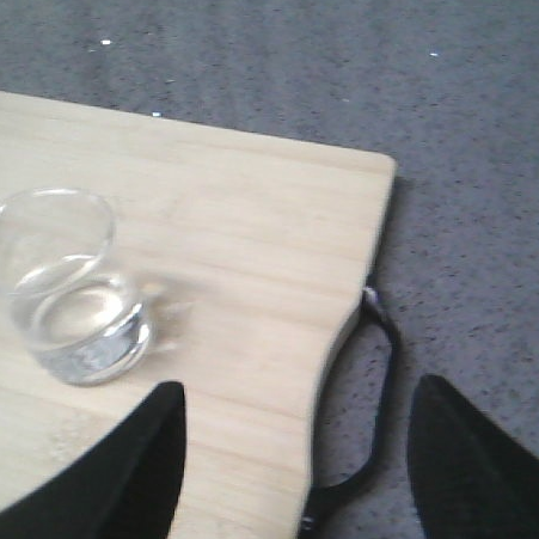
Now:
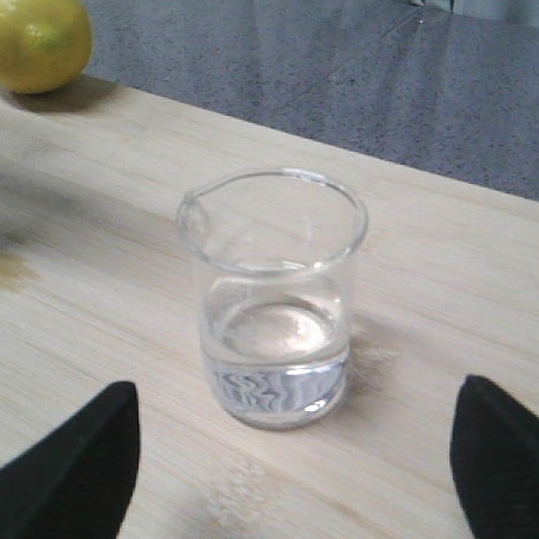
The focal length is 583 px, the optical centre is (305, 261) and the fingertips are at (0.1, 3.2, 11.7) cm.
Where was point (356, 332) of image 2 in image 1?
[159, 293]
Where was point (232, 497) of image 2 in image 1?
[66, 440]
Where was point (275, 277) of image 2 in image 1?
[57, 283]
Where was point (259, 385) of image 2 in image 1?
[77, 357]
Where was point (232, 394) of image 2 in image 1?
[59, 369]
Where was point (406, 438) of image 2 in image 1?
[199, 368]
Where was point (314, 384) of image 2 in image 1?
[121, 343]
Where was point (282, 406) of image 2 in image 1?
[99, 366]
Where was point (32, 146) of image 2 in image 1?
out of view
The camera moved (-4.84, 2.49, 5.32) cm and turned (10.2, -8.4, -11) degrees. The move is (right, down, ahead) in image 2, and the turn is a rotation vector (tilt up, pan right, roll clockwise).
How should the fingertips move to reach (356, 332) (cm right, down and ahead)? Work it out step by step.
In image 1: (159, 293)
Lens distortion: small
Corrected for the turn = (159, 293) rotated by (-10.2, 8.4, 11) degrees = (231, 376)
Disparity in x = 231 - 356 = -125 px
Pixels from centre = 231 - 305 = -74 px
Depth = (focal length * move right - pixels from centre * move ahead) / disparity = (583 * (-4.84) - (-74) * 5.32) / (-125) = (-2821.72 - (-393.68)) / (-125) = -2428.04 / (-125) = 19.4 cm
Right of the camera = (x - centre x) * depth / focal length = (356 - 305) * 19.4 / 583 = 1.7 cm
Down from the camera = (y - centre y) * depth / focal length = (332 - 261) * 19.4 / 583 = 2.4 cm
From the fingertips = (right, down, depth) - fingertips = (1.7, 2.4, 19.4) - (0.1, 3.2, 11.7) = (1.6, -0.8, 7.7) cm
Would closing now pinch that exact spot? no
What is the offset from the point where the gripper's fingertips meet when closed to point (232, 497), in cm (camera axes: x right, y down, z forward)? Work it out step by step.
In image 1: (66, 440)
Lens distortion: small
Corrected for the turn = (66, 440) rotated by (-10.2, 8.4, 11) degrees = (109, 505)
Disparity in x = 109 - 232 = -123 px
Pixels from centre = 109 - 305 = -196 px
Depth = (focal length * move right - pixels from centre * move ahead) / disparity = (583 * (-4.84) - (-196) * 5.32) / (-123) = (-2821.72 - (-1042.72)) / (-123) = -1779 / (-123) = 14.5 cm
Right of the camera = (x - centre x) * depth / focal length = (232 - 305) * 14.5 / 583 = -1.8 cm
Down from the camera = (y - centre y) * depth / focal length = (497 - 261) * 14.5 / 583 = 5.9 cm
From the fingertips = (right, down, depth) - fingertips = (-1.8, 5.9, 14.5) - (0.1, 3.2, 11.7) = (-1.9, 2.7, 2.8) cm
Would closing now pinch that exact spot? no
